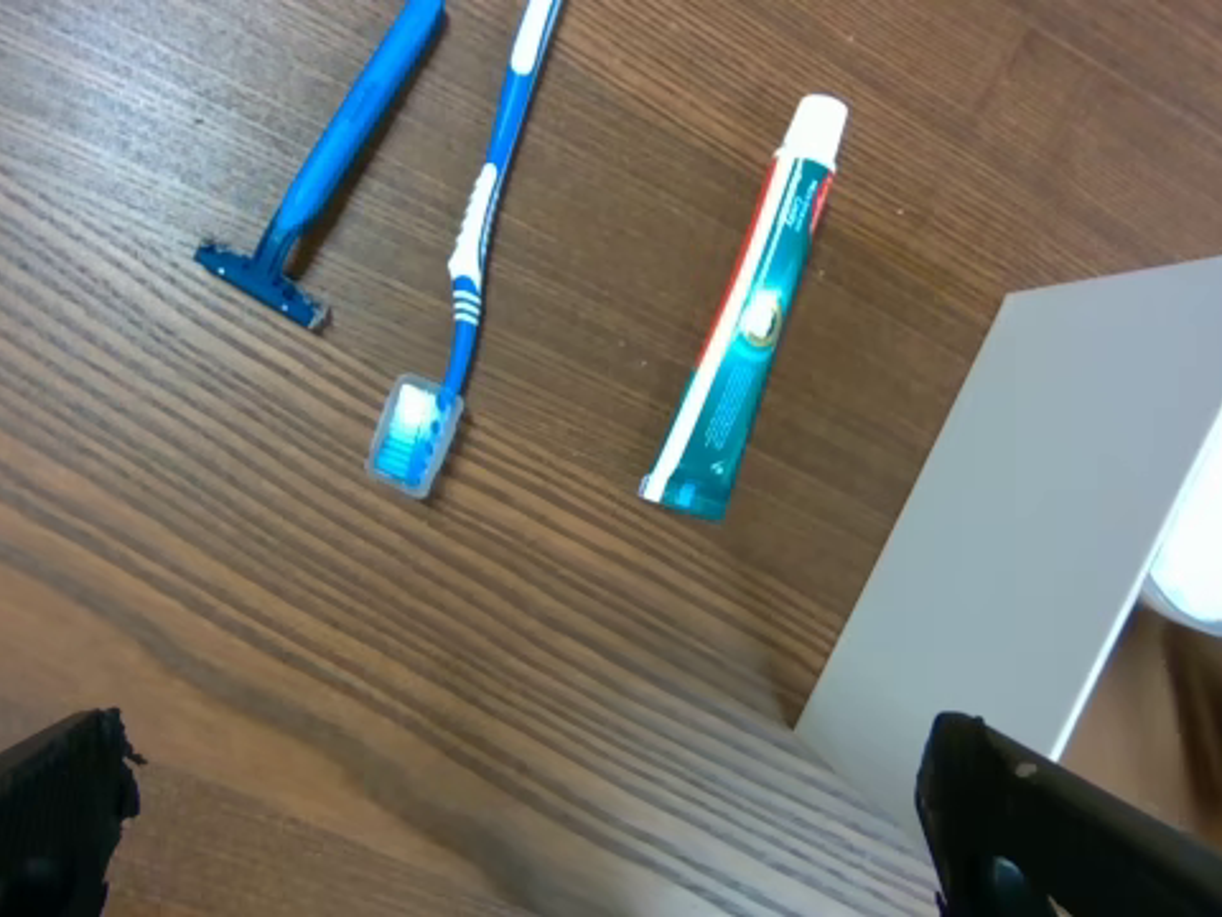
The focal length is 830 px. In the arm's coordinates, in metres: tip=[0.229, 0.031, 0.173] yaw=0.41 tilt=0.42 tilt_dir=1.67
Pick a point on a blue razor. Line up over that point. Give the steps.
Blue razor: at (324, 166)
Going straight down, the gripper lands at: (449, 528)
Gap right in the image: about -0.040 m
Gap up in the image: about 0.114 m
Image right, in the arm's axes = (cos(yaw), sin(yaw)) = (cos(0.41), sin(0.41)) = (0.917, 0.399)
Image up, in the arm's axes = (-sin(yaw), cos(yaw)) = (-0.399, 0.917)
Move = gap right * image right + gap up * image up = -0.040 * (0.917, 0.399) + 0.114 * (-0.399, 0.917) = (-0.082, 0.089) m
New position = tip + move = (0.229, 0.031) + (-0.082, 0.089) = (0.147, 0.120) m
Distance to move = sqrt((-0.082)^2 + 0.089^2) = 0.121 m
Lined up before the move (within 0.02 m)? 0.121 >= 0.02, so no
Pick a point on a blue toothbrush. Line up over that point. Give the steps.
Blue toothbrush: at (472, 255)
Going straight down, the gripper lands at: (449, 528)
Gap right in the image: about 0.006 m
Gap up in the image: about 0.090 m
Image right, in the arm's axes = (cos(yaw), sin(yaw)) = (cos(0.41), sin(0.41)) = (0.917, 0.399)
Image up, in the arm's axes = (-sin(yaw), cos(yaw)) = (-0.399, 0.917)
Move = gap right * image right + gap up * image up = 0.006 * (0.917, 0.399) + 0.090 * (-0.399, 0.917) = (-0.030, 0.085) m
New position = tip + move = (0.229, 0.031) + (-0.030, 0.085) = (0.199, 0.116) m
Distance to move = sqrt((-0.030)^2 + 0.085^2) = 0.090 m
Lined up before the move (within 0.02 m)? 0.090 >= 0.02, so no
